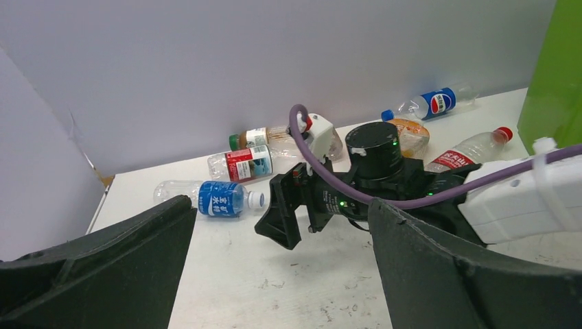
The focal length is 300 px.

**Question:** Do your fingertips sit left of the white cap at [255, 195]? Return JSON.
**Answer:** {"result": false}

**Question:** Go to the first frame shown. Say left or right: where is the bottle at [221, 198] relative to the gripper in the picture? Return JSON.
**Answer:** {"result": "left"}

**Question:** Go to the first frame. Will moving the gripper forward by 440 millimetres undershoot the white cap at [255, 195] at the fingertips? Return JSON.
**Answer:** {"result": false}

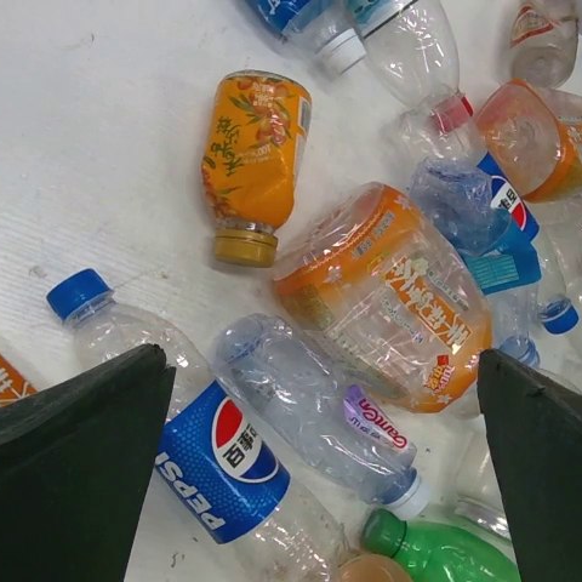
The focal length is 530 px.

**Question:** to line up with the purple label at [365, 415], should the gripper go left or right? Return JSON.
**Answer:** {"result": "right"}

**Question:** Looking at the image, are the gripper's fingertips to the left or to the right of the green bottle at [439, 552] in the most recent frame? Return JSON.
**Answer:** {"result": "left"}

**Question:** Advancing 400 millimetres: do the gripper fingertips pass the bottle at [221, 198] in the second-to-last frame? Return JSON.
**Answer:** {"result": true}

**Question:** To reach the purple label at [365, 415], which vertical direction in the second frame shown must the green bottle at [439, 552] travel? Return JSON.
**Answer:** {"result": "up"}

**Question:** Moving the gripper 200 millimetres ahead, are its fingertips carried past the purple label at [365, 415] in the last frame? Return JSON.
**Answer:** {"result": true}

